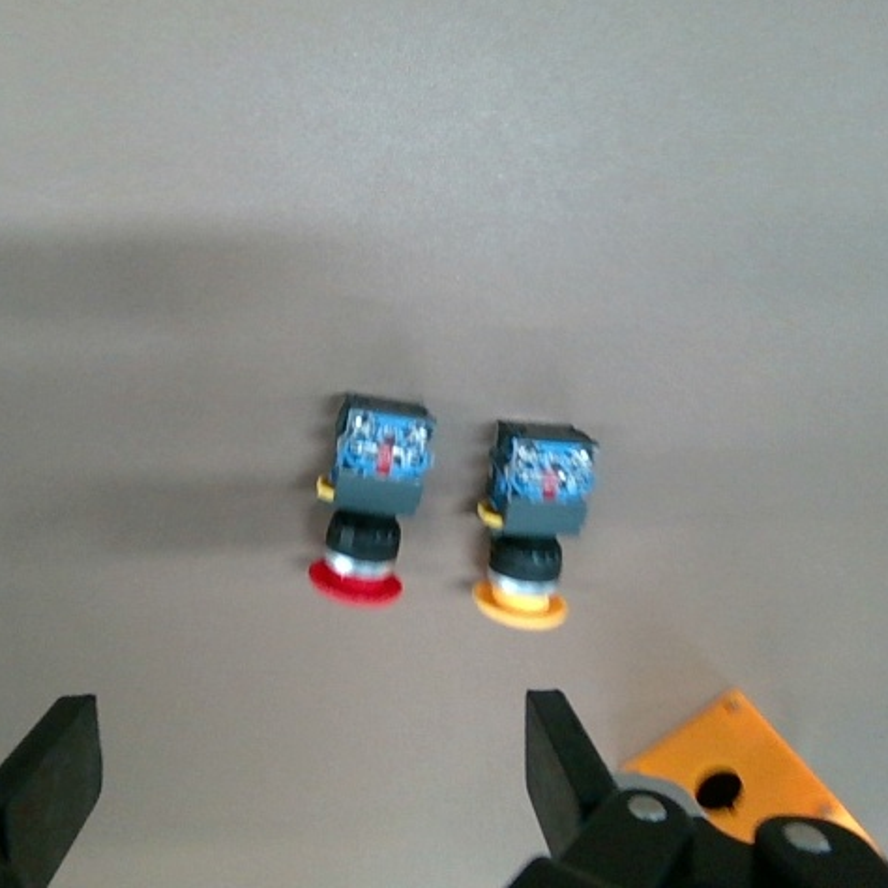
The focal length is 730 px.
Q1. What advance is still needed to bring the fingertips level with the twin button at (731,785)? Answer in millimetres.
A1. 130 millimeters.

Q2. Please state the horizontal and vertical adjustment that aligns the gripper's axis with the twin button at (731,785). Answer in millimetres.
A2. Right 171 millimeters, down 104 millimeters.

